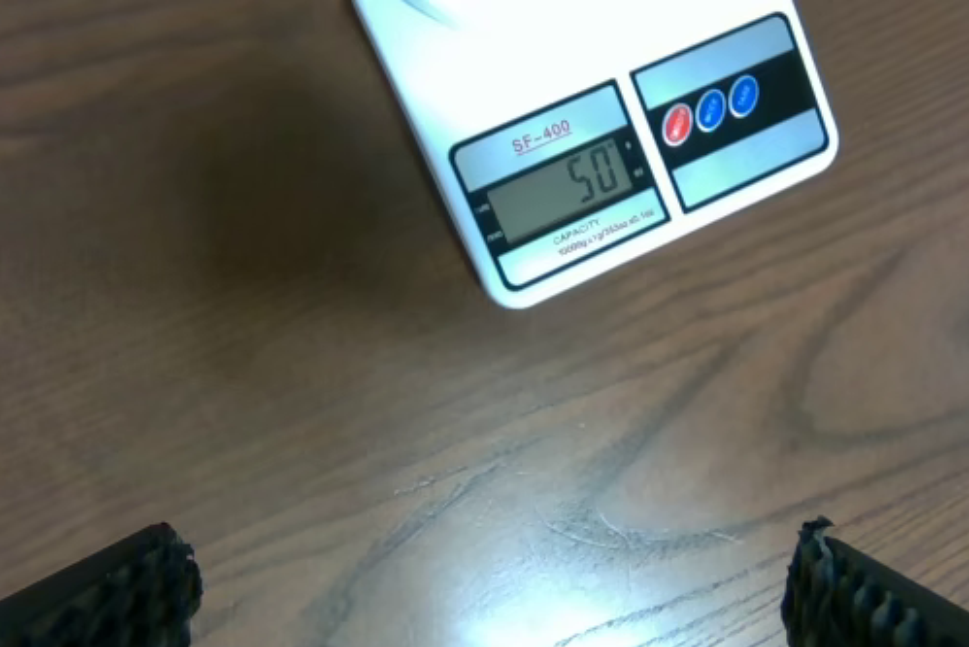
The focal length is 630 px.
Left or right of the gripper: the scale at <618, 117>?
Right, as far as I can tell.

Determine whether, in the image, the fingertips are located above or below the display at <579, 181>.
The fingertips appear below the display at <579, 181> in the image.

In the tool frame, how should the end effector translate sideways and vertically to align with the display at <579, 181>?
The gripper should go 0.030 m right and 0.027 m up.

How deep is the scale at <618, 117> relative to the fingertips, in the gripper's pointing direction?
0.171 m forward.

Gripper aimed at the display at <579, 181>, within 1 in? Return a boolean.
False

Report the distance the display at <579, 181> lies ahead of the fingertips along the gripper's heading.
0.160 m.

